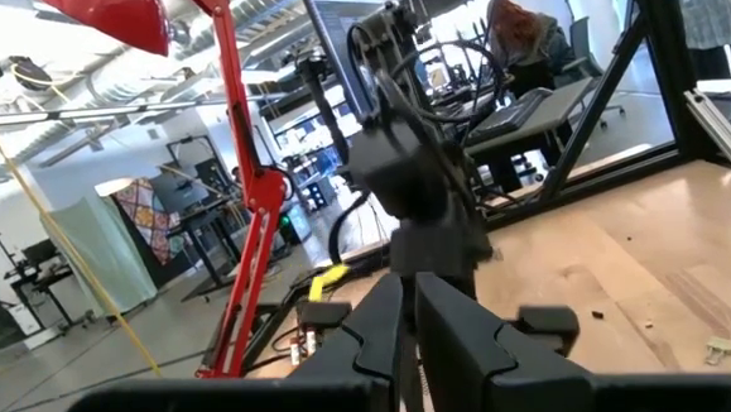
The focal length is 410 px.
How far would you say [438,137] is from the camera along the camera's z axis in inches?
10.99

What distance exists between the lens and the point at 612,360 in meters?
0.333

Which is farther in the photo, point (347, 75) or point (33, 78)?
point (33, 78)

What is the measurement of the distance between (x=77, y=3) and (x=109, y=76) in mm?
4919

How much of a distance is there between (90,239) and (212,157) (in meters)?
1.874

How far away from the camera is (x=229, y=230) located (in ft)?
15.779

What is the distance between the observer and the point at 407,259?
9.54 inches

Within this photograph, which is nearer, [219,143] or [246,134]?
[246,134]

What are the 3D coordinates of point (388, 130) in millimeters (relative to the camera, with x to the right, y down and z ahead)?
(15, -51, 280)

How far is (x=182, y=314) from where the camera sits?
4413mm

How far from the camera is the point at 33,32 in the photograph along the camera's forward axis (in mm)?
3483

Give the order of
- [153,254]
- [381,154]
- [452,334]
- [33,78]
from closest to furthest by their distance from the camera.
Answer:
1. [452,334]
2. [381,154]
3. [33,78]
4. [153,254]

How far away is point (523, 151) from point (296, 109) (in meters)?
4.243

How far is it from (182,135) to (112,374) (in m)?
3.091

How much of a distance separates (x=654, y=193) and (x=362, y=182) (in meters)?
0.507

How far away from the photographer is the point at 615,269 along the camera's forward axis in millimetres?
450

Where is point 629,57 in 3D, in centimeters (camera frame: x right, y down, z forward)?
(38.8, -21.8, 59.9)

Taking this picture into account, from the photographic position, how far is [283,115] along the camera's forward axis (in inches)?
197.80

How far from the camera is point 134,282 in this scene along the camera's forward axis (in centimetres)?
534.0

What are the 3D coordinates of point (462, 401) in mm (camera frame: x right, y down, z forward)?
(16, 33, 68)

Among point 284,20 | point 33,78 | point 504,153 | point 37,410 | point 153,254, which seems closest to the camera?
point 504,153

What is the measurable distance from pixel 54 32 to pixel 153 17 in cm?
428.0
